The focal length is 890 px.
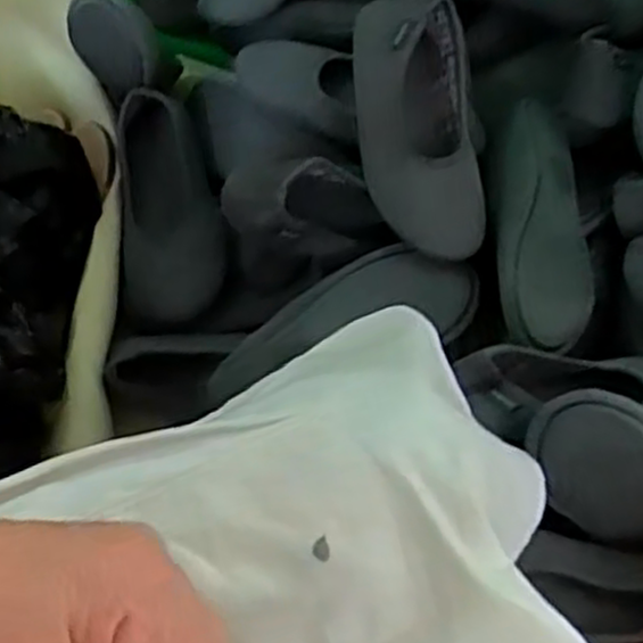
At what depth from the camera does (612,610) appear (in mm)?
655

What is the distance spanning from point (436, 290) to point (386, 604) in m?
0.392

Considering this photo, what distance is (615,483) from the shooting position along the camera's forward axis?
0.640m

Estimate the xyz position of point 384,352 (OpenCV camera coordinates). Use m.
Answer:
(0.033, 0.016, 0.466)

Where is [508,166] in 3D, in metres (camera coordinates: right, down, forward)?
(0.158, -0.131, 0.757)

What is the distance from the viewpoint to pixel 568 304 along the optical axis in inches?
29.69

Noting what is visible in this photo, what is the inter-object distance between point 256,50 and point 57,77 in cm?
21.7

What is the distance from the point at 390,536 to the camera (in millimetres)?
387

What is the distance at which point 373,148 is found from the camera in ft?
2.433

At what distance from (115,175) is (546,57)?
427mm

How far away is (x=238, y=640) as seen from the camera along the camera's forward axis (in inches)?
15.32

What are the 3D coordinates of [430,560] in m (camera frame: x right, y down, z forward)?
(0.047, 0.103, 0.388)

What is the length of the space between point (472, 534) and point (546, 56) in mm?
589

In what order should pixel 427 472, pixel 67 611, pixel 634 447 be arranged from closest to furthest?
pixel 67 611
pixel 427 472
pixel 634 447

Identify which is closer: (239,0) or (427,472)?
(427,472)

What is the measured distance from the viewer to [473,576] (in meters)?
0.391

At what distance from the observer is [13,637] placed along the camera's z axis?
259 mm

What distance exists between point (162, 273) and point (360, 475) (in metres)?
0.477

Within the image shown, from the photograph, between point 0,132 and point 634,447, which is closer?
point 634,447

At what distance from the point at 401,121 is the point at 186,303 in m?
0.256

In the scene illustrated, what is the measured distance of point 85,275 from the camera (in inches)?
32.58

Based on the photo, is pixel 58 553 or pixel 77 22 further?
pixel 77 22

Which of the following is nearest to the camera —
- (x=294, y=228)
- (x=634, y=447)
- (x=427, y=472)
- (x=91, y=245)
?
(x=427, y=472)
